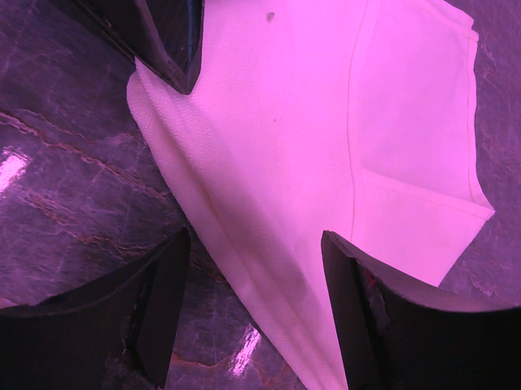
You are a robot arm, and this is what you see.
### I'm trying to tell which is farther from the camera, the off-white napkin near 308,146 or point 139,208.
The off-white napkin near 308,146.

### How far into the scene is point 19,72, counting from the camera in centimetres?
Roughly 12.8 cm from the viewpoint.

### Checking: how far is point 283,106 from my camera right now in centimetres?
About 19.2 cm.

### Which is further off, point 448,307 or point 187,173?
Point 187,173, by depth.

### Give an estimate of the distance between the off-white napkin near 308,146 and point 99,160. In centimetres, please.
11.8 cm or so.

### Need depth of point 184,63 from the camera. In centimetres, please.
Its depth is about 11.6 cm.

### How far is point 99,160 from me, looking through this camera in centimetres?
Roughly 14.0 cm from the viewpoint.

